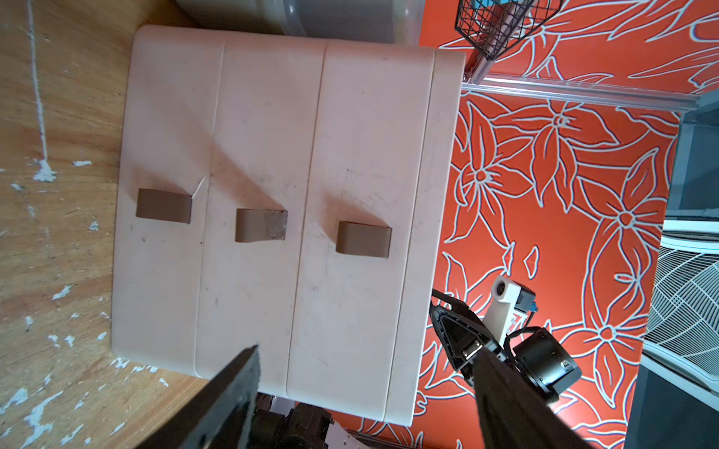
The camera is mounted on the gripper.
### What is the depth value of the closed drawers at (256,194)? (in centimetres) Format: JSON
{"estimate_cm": 18.3}

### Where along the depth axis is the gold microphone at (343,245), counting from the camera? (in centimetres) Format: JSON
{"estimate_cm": null}

